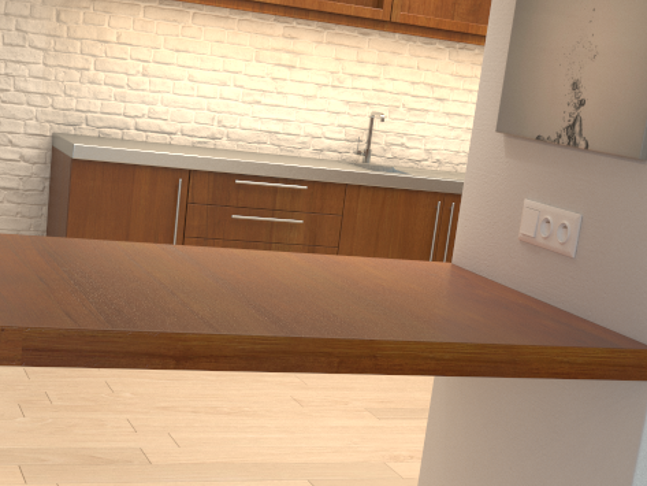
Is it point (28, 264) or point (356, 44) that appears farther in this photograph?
point (356, 44)

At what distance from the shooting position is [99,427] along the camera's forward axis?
4.49 m

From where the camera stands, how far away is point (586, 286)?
2882 millimetres

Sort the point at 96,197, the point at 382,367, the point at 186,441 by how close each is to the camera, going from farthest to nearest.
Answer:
the point at 96,197
the point at 186,441
the point at 382,367

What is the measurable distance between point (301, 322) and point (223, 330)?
218mm

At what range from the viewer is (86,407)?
4733 mm

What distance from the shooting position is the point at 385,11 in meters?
6.55

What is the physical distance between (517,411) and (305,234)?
3.42 m

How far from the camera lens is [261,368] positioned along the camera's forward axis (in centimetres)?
227

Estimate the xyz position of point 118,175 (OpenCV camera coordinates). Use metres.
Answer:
(-1.02, -0.33, 6.03)

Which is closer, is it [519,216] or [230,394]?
[519,216]

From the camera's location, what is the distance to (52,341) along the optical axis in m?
2.11

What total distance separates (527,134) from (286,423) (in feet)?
6.89

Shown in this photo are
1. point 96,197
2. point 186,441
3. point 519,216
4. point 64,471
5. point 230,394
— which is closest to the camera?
point 519,216

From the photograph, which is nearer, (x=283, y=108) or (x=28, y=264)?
(x=28, y=264)

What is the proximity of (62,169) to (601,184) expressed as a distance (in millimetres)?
3866

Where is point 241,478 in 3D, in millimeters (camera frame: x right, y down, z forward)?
(-289, 825, 4127)

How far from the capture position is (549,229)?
305cm

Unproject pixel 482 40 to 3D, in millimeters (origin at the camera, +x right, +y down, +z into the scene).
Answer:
(885, -1116, 6818)

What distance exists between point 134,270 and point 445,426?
1.17 metres

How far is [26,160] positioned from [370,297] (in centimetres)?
406

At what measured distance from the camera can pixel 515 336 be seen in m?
2.56

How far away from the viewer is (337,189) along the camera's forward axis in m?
6.47
